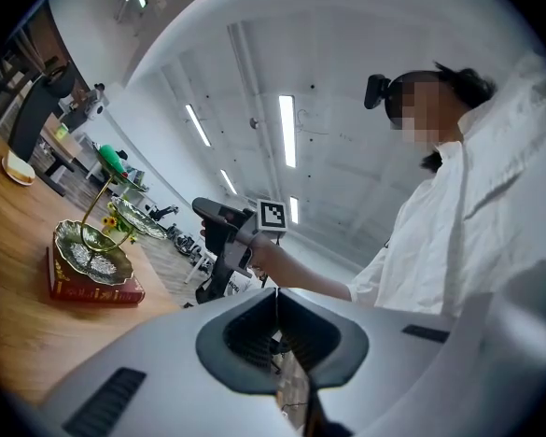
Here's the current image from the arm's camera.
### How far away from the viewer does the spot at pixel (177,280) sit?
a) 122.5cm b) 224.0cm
b

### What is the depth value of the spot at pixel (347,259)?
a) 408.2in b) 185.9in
b

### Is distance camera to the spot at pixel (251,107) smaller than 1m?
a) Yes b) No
b

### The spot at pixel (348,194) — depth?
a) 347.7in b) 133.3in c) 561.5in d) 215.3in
b

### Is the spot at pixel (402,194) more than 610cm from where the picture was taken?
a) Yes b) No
b

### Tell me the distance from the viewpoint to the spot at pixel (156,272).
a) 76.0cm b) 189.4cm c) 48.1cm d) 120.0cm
b

